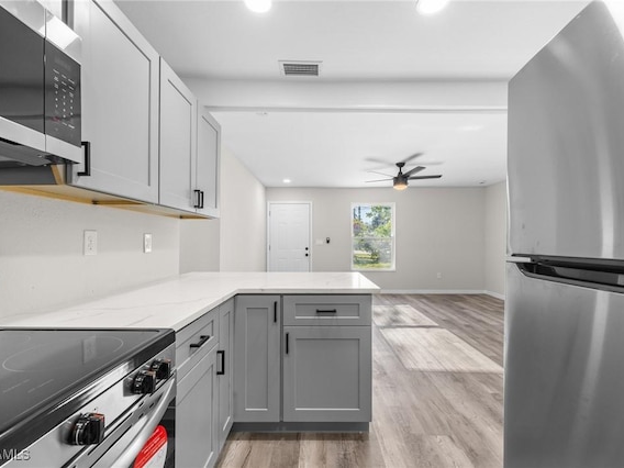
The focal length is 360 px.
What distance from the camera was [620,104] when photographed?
2.01 feet

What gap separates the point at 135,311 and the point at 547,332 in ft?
4.43

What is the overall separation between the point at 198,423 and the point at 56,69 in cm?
135

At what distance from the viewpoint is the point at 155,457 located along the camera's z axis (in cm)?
99

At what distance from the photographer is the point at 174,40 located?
7.65 feet

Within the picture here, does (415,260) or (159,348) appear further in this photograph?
(415,260)

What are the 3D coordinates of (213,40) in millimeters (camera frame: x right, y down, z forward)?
(-651, -1282, 2335)

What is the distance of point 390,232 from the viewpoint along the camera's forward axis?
832 centimetres

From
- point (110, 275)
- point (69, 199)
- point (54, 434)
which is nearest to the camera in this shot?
point (54, 434)

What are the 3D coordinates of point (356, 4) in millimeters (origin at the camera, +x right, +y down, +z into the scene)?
(247, -1280, 1989)

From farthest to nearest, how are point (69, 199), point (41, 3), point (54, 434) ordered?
point (69, 199) → point (41, 3) → point (54, 434)

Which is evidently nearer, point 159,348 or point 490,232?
point 159,348

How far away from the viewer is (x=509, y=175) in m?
1.01

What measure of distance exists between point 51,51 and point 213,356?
130 cm

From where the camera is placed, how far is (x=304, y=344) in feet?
6.80

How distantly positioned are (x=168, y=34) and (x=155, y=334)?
6.69 ft

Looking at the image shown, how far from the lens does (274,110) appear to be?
9.91 ft

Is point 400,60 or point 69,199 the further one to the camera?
point 400,60

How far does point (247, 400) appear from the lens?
206cm

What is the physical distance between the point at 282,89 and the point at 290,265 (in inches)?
223

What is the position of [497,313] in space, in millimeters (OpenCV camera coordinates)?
(3050, 1313, 5924)

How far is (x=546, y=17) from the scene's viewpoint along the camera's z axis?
6.87 ft

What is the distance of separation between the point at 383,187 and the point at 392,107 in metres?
5.23
